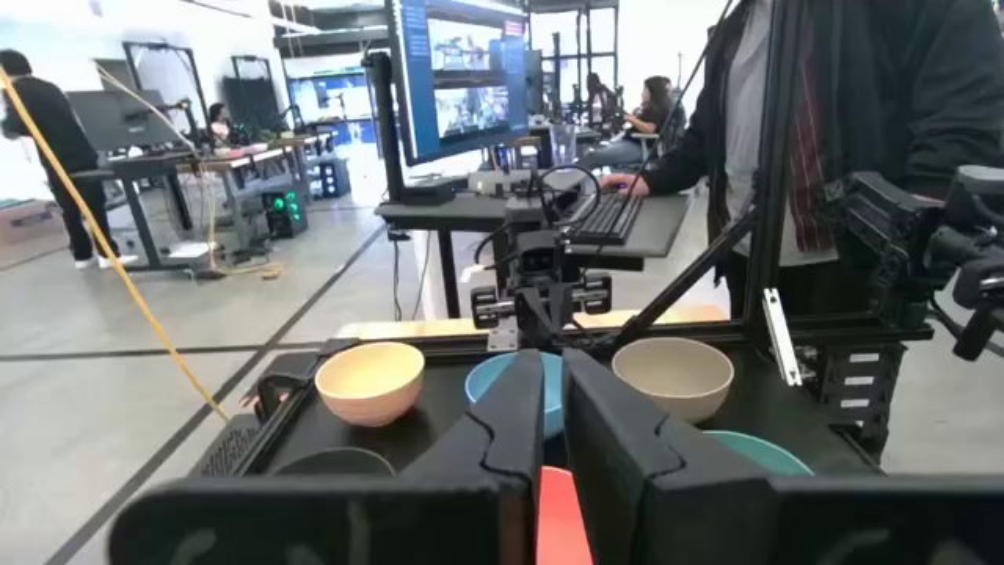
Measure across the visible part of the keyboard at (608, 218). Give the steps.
True span ≈ 17.3 cm
Edges: (570, 218), (636, 218)
Span in the image = 636 - 570 = 66 px
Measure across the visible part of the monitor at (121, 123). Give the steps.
True span ≈ 43.4 cm
Edges: (121, 91), (121, 148)
Span in the image = 148 - 91 = 57 px
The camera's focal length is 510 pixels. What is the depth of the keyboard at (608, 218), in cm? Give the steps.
Distance = focal length × true span / span in the image = 510 × 17.3 / 66 = 133.7 cm
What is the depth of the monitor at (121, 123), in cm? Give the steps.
Distance = focal length × true span / span in the image = 510 × 43.4 / 57 = 388.3 cm
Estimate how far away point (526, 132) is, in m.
1.922
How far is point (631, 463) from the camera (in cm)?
6.5
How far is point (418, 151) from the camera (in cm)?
128.3
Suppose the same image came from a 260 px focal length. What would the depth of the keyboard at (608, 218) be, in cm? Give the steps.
Distance = focal length × true span / span in the image = 260 × 17.3 / 66 = 68.2 cm
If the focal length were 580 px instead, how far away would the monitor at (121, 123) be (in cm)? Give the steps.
Distance = focal length × true span / span in the image = 580 × 43.4 / 57 = 441.6 cm
